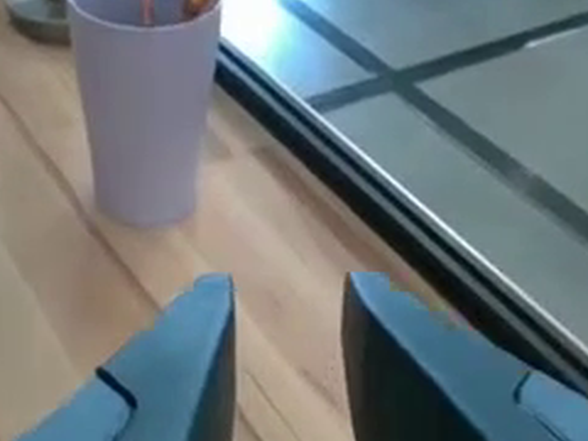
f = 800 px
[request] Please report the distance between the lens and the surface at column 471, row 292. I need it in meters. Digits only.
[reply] 0.41
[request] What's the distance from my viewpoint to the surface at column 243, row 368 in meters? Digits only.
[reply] 0.38
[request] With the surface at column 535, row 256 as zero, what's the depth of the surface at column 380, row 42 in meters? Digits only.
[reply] 0.59
